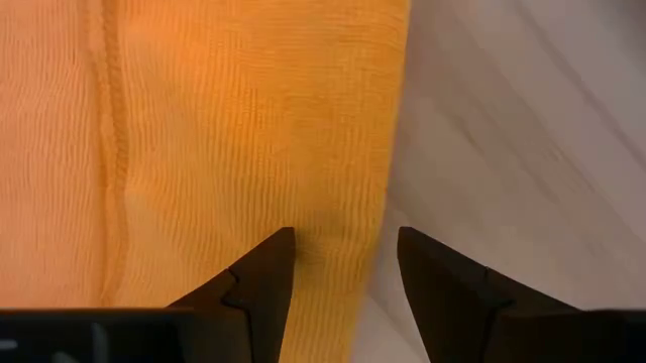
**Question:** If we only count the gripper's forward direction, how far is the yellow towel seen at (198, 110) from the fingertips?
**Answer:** 0.026 meters

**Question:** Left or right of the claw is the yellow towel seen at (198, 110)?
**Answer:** Left

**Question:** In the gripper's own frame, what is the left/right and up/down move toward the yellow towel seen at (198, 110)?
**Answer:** Left by 0.055 meters / up by 0.039 meters

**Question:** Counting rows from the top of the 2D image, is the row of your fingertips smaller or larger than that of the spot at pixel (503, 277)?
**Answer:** Smaller

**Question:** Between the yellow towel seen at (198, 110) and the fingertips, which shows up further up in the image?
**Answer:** The yellow towel seen at (198, 110)

